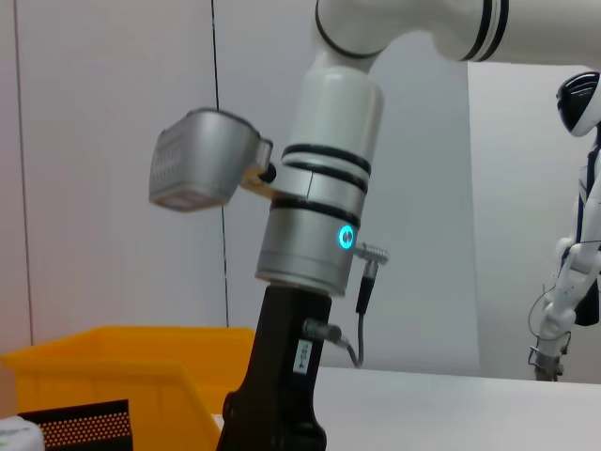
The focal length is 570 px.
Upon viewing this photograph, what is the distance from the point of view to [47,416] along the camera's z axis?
1.267 ft

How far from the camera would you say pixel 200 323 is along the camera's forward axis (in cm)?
89.0

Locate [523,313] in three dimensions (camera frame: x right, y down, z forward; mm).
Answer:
(923, 344, 2323)

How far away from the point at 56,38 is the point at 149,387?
0.42 metres

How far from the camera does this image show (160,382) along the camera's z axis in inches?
18.12

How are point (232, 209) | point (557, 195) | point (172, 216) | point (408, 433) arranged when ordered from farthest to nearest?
1. point (557, 195)
2. point (232, 209)
3. point (172, 216)
4. point (408, 433)

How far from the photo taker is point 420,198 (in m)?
0.86

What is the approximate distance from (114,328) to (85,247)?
0.11m

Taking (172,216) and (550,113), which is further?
(550,113)

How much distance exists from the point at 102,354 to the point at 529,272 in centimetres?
204.4

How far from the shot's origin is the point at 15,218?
23.00 inches

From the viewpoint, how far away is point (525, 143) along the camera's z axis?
91.03 inches

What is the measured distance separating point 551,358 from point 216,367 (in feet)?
5.20

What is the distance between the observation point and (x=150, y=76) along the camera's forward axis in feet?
2.65

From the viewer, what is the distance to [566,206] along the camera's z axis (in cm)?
226.6

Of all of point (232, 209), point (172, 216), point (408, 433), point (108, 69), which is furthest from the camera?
point (232, 209)

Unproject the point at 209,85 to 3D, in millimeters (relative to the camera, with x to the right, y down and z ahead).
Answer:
(-140, -236, 952)

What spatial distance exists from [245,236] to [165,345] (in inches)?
14.52

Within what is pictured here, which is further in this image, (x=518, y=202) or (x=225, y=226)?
(x=518, y=202)

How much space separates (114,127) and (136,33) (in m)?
0.15

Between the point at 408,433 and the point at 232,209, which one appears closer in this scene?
the point at 408,433

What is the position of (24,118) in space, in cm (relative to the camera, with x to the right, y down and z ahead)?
(-28.0, -11.4, 60.1)

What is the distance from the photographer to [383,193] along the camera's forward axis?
878mm
